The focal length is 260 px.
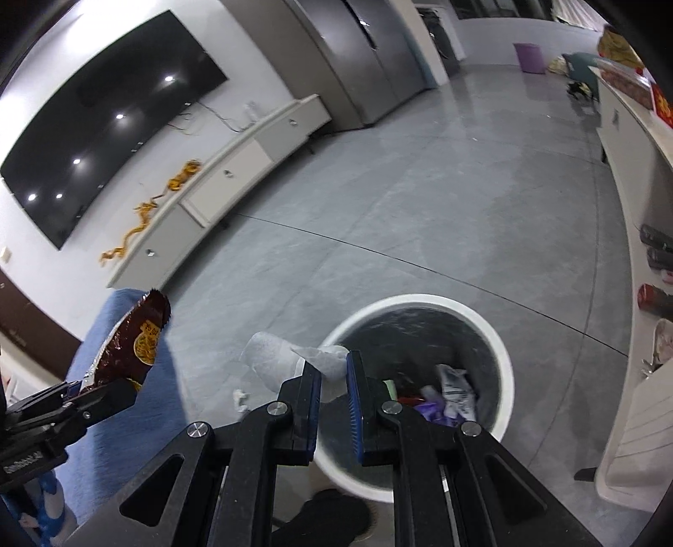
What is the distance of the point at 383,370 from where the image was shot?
16.42 inches

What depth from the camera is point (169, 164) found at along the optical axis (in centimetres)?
126.4

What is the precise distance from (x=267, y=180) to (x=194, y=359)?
4.330ft

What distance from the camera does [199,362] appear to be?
88.1 cm

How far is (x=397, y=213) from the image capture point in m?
0.842

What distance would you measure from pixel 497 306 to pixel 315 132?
187.9 centimetres

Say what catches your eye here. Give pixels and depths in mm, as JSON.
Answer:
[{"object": "white trash bin", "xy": [502, 357], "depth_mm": 227}, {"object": "grey floor", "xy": [420, 202], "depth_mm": 824}, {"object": "crumpled white tissue", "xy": [290, 357], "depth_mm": 138}]

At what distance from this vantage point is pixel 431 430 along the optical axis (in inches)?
2.78

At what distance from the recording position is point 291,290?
34.00 inches

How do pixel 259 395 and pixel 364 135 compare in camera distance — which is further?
pixel 364 135

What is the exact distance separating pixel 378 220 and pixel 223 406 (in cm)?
80.8

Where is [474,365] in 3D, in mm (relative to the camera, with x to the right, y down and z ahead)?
(186, 95, 293)

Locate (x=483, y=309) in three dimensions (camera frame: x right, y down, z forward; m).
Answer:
(0.344, 0.039, 0.519)

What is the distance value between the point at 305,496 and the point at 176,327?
41.27 inches

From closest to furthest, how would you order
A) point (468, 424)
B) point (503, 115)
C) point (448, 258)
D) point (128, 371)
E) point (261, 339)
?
point (468, 424) < point (128, 371) < point (261, 339) < point (448, 258) < point (503, 115)

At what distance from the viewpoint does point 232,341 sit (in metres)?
0.855

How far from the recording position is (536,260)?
505 millimetres

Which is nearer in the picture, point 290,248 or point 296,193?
point 290,248
